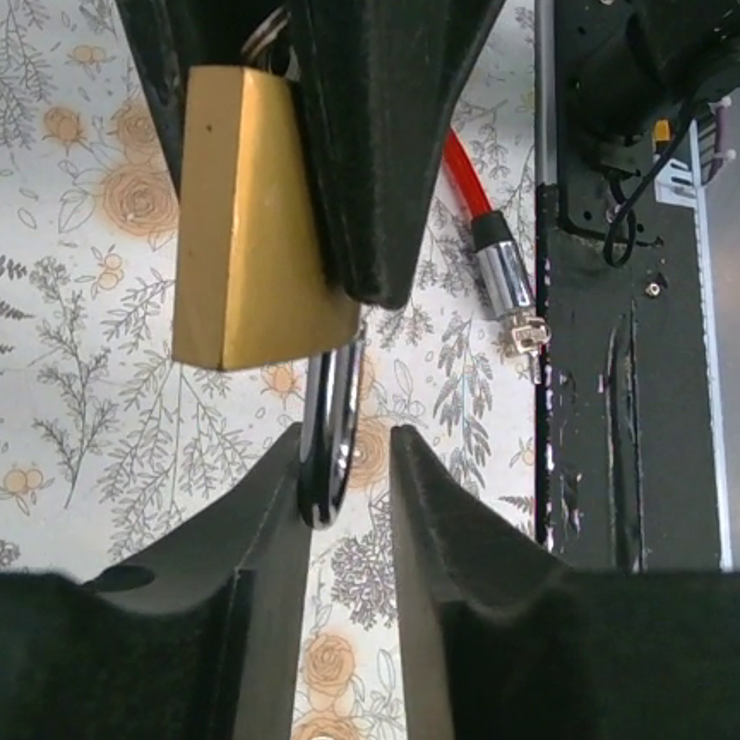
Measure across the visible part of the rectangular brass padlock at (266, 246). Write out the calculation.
Physical size ≈ 3.1 cm
Edges: (266, 74), (266, 364)
Apparent size = 364 − 74 = 290 px
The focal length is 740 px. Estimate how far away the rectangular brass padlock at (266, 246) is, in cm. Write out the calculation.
Depth = focal length × physical size / apparent size = 740 × 3.1 / 290 = 7.9 cm
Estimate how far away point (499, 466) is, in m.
0.414
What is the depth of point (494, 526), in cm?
9.2
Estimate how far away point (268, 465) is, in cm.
11.6
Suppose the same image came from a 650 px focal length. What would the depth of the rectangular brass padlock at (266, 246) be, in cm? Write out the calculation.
Depth = focal length × physical size / apparent size = 650 × 3.1 / 290 = 6.9 cm
